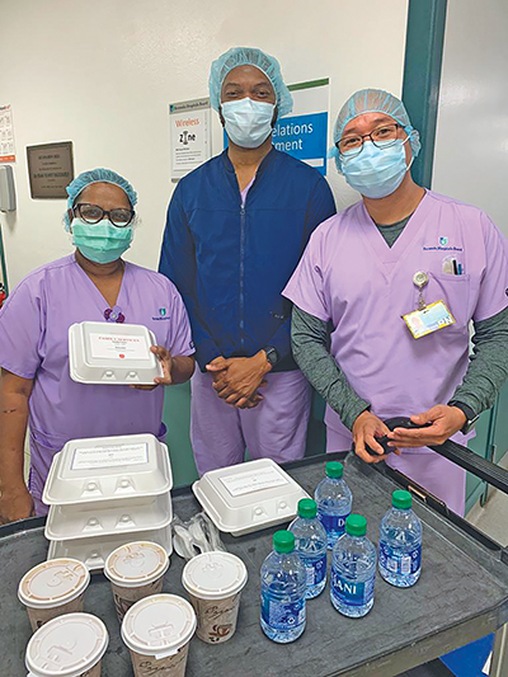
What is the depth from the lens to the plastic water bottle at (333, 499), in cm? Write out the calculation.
Edges: (326, 463), (341, 536)
Physical span across the view ≈ 15.2 cm
Span in pixels = sqrt((341 - 326)^2 + (536 - 463)^2) = 75 px
Focal length ≈ 510 px
Distance from the camera = focal length * physical span / span in pixels = 510 * 15.2 / 75 = 103.4 cm
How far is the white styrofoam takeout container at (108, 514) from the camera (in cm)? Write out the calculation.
Edges: (45, 525), (172, 510)
Physical span across the view ≈ 23.4 cm
Span in pixels = sqrt((172 - 45)^2 + (525 - 510)^2) = 128 px
Distance from the camera = focal length * physical span / span in pixels = 510 * 23.4 / 128 = 93.2 cm
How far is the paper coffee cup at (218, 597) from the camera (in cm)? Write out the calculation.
Edges: (215, 550), (215, 644)
Physical span across the view ≈ 14.4 cm
Span in pixels = 644 - 550 = 94 px
Distance from the camera = focal length * physical span / span in pixels = 510 * 14.4 / 94 = 78.1 cm
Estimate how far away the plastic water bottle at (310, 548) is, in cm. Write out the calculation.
Edges: (299, 500), (322, 591)
Physical span across the view ≈ 16.4 cm
Span in pixels = sqrt((322 - 299)^2 + (591 - 500)^2) = 94 px
Distance from the camera = focal length * physical span / span in pixels = 510 * 16.4 / 94 = 89.0 cm
